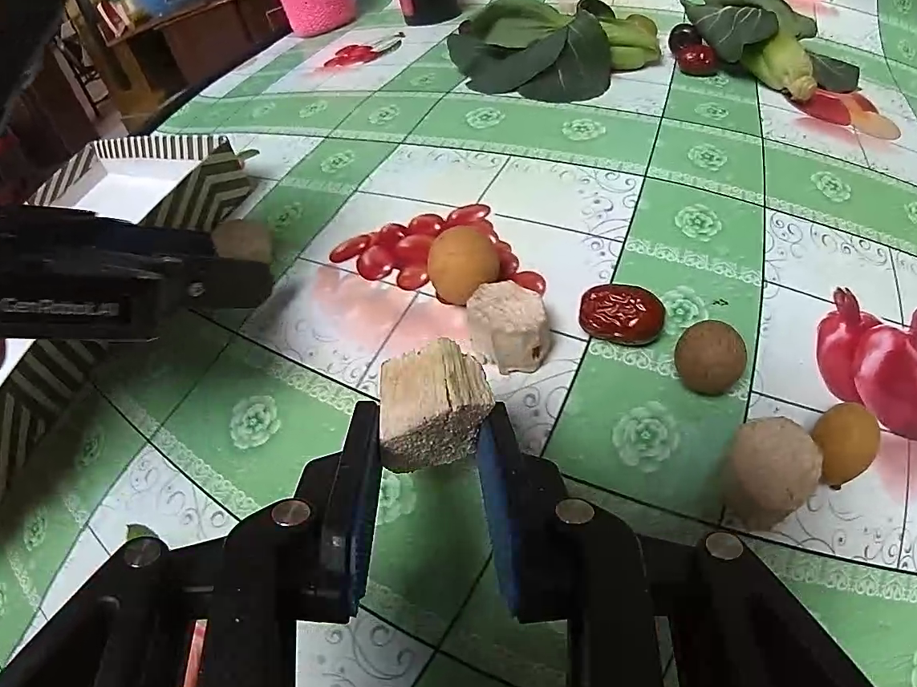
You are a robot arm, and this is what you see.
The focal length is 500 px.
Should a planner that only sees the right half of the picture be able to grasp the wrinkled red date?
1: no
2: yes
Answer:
2: yes
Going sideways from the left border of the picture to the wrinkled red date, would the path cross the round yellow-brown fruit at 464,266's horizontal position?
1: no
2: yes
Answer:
2: yes
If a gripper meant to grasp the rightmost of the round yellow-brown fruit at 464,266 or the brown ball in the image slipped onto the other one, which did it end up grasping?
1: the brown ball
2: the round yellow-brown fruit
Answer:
2: the round yellow-brown fruit
